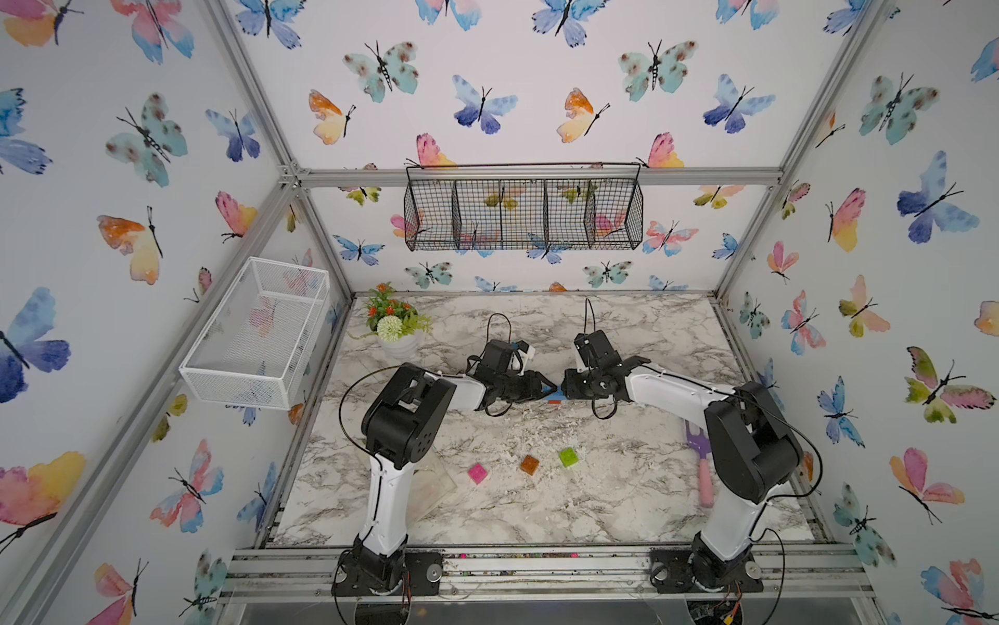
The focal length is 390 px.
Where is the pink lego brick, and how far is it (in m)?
(477, 473), 0.863 m
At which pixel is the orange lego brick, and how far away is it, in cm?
(529, 464), 87.5 cm
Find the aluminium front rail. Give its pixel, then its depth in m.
(794, 575), 0.761 m
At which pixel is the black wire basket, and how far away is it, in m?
(521, 205), 0.991 m
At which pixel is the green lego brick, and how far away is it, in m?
(568, 458), 0.891 m
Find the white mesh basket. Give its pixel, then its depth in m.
(266, 326), 0.894 m
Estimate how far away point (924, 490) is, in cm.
64.1
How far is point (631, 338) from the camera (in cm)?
112.8
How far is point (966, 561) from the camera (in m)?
0.578
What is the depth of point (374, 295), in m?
0.999
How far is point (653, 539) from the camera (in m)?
0.801
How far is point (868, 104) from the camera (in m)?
0.744
